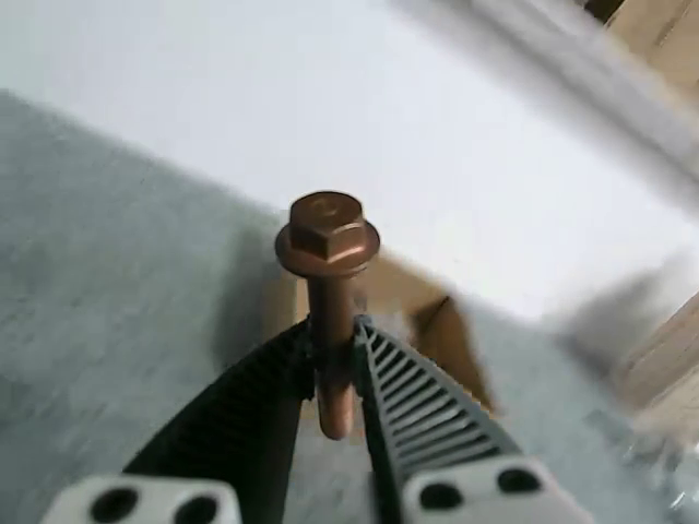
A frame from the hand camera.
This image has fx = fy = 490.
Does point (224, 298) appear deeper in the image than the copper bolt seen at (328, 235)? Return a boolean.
true
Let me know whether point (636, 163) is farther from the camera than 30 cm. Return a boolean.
true
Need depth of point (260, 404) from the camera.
9.8 cm
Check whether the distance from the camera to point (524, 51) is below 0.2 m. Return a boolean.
false
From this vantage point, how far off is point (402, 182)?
47.3 cm
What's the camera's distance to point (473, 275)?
54.5 cm
